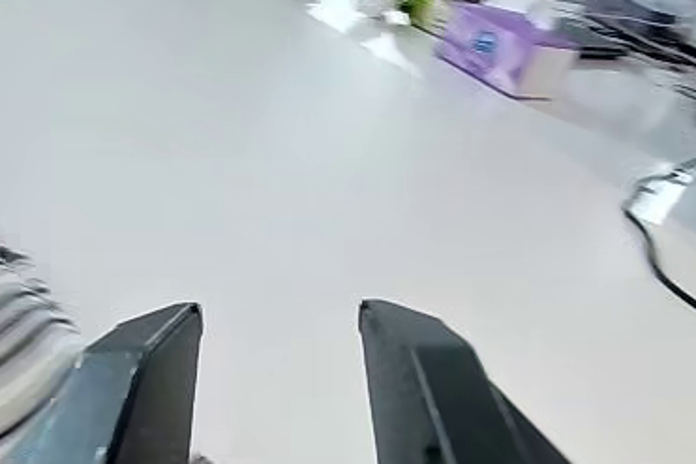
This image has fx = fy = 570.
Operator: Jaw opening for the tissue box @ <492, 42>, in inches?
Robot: 3.3 inches
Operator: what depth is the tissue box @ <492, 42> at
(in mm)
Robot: 650 millimeters
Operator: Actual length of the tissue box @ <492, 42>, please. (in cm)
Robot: 15.3 centimeters
